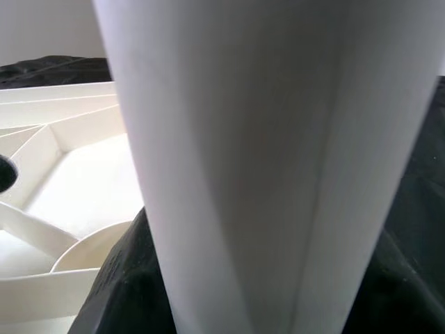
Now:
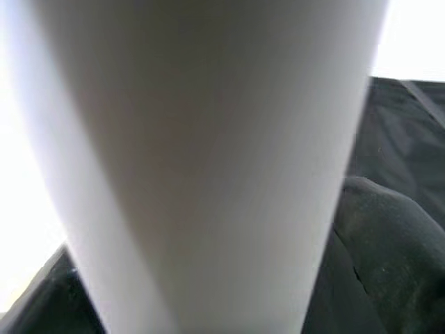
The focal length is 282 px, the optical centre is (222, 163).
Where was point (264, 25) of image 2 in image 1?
out of view
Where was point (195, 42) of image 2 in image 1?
out of view
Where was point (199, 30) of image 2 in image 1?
out of view
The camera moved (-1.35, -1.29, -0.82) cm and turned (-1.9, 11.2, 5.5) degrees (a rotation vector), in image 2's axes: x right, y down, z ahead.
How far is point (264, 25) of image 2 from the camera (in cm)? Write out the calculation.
Match in image 1: out of view, so can't triangulate
Depth by eye ≈ 5.5 cm
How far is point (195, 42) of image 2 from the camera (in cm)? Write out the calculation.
Match in image 1: out of view, so can't triangulate
Depth by eye ≈ 5.1 cm
